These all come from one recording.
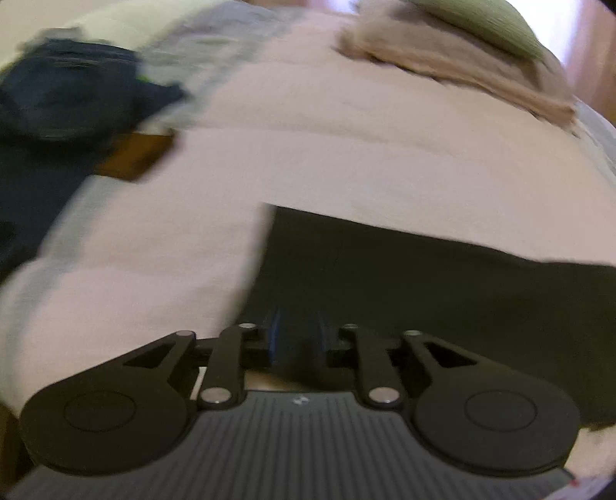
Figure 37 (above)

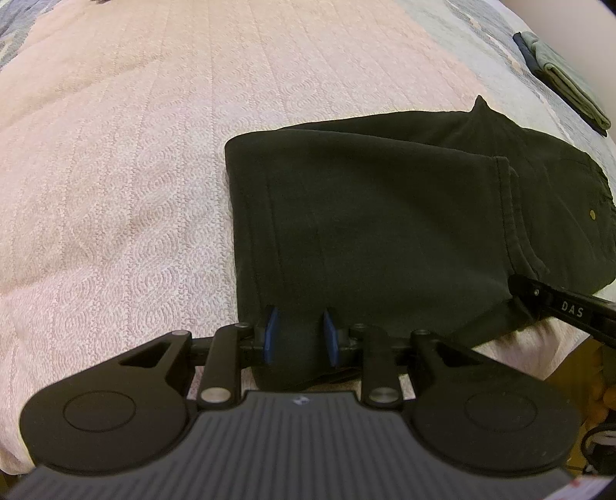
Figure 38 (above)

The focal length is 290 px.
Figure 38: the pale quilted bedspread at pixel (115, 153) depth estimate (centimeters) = 21.3
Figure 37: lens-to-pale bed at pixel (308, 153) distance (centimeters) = 34.3
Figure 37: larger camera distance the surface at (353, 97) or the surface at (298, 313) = surface at (353, 97)
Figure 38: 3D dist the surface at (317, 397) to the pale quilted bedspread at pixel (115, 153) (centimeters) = 26.2
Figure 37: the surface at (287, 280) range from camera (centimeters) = 23.2
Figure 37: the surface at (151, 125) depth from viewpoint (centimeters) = 40.6
